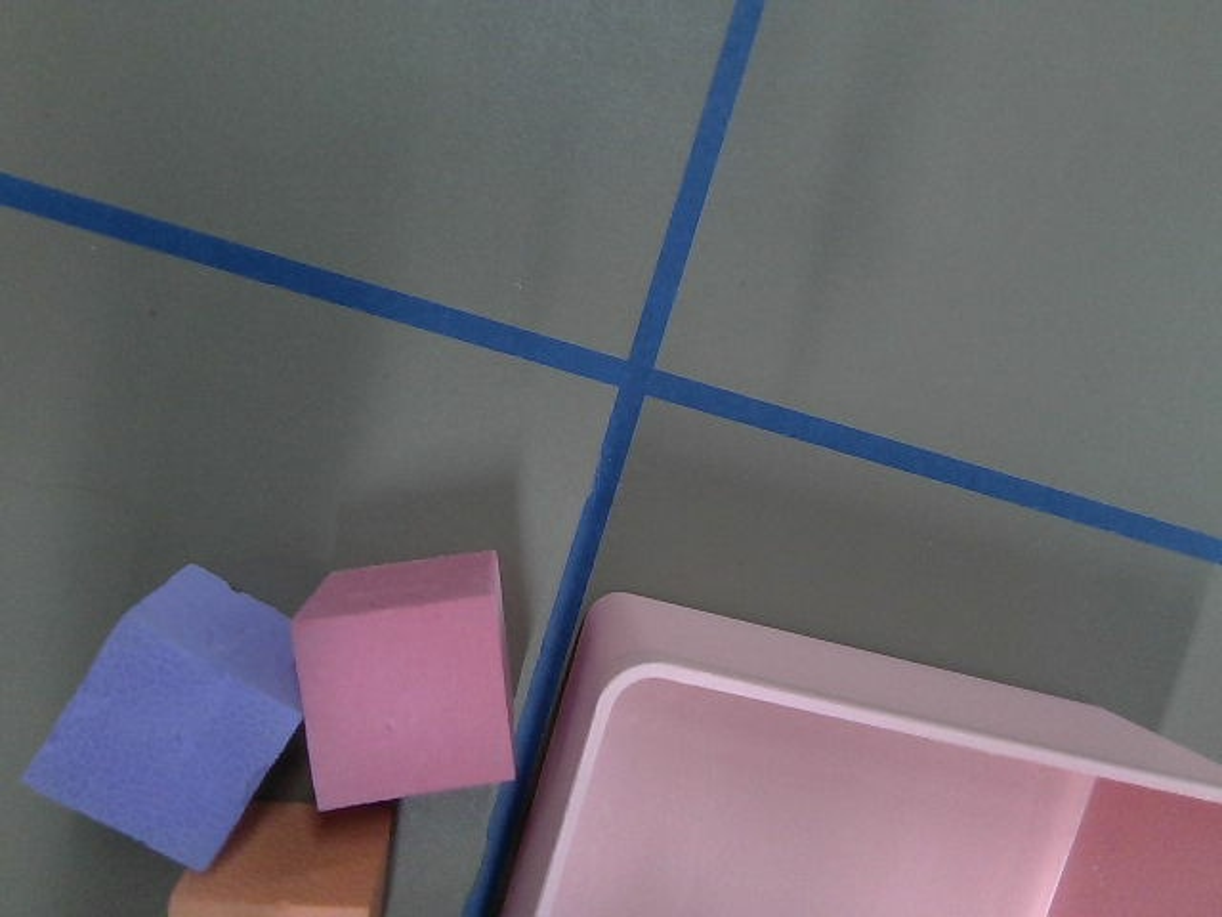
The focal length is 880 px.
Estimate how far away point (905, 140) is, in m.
0.319
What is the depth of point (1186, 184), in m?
0.334
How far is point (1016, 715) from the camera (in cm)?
29.3
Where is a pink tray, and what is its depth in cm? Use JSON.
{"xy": [739, 768], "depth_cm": 34.1}
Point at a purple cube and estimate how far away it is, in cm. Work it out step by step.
Pixel: (184, 711)
Edges: (95, 662), (267, 768)
Span in the image = sqrt((267 - 95)**2 + (768 - 662)**2) = 202 px
Physical span ~ 5.8 cm
Depth = focal length * physical span / span in the image = 880 * 5.8 / 202 = 25.3 cm
